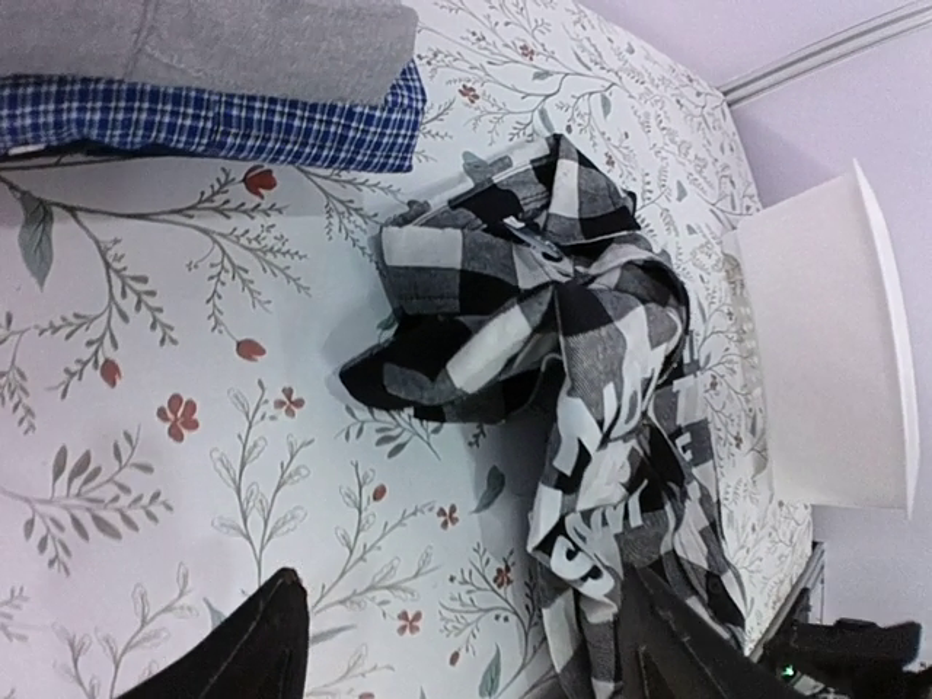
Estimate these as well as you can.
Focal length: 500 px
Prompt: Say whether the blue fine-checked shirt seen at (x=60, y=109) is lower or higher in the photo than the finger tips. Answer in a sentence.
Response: In the photo, the blue fine-checked shirt seen at (x=60, y=109) appears higher than the finger tips.

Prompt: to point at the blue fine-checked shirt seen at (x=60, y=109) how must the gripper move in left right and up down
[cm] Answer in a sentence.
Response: You'd go 11.0 centimetres to the left and 10.4 centimetres up.

